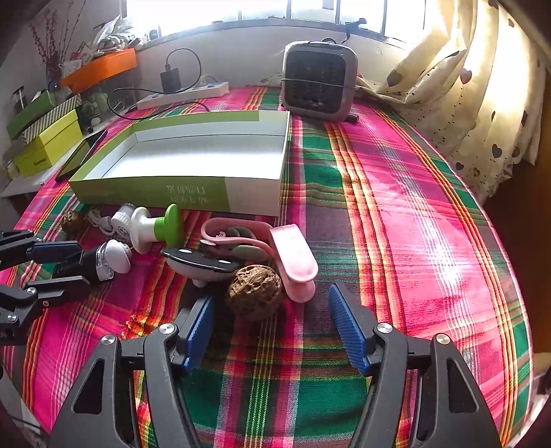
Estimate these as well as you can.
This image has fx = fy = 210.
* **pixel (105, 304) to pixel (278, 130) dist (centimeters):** 25.9
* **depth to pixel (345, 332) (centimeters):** 8.6
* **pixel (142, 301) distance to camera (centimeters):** 11.5
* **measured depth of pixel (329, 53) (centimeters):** 22.7
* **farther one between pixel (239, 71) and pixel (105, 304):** pixel (239, 71)
